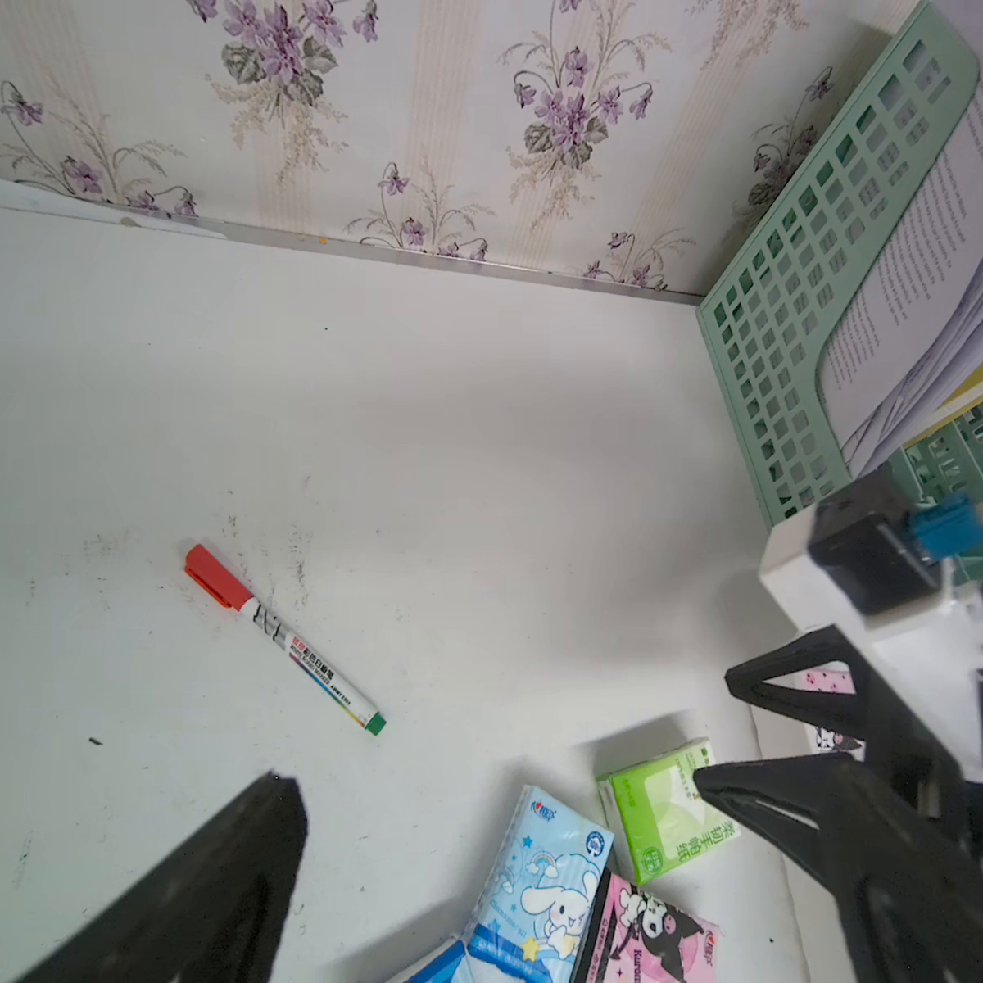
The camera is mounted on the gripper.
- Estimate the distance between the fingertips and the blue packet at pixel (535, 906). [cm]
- 23.6 cm
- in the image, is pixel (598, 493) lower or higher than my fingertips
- higher
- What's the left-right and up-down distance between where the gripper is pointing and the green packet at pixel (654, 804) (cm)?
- 5.2 cm right / 21.6 cm down
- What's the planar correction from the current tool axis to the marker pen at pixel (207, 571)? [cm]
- 20.0 cm left / 9.2 cm down
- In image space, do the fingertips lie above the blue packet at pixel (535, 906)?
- yes
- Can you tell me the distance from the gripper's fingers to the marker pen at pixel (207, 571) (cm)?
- 29.3 cm
